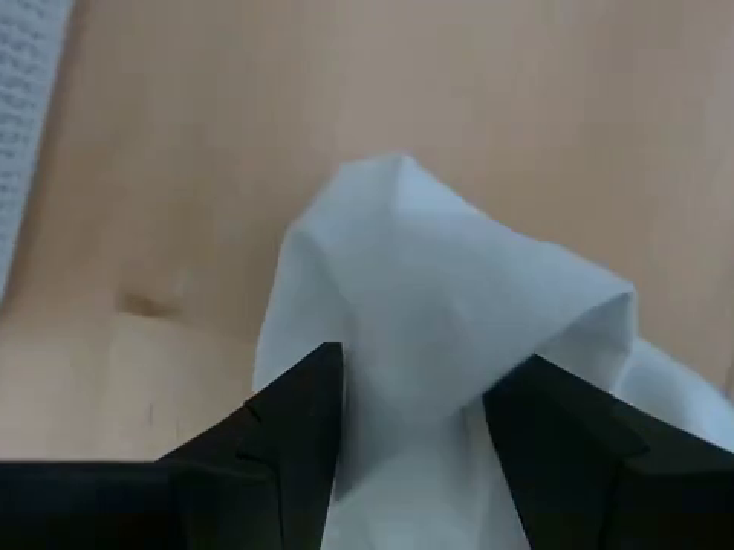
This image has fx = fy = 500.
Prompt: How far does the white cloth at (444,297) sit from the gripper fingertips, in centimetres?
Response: around 2.1 centimetres

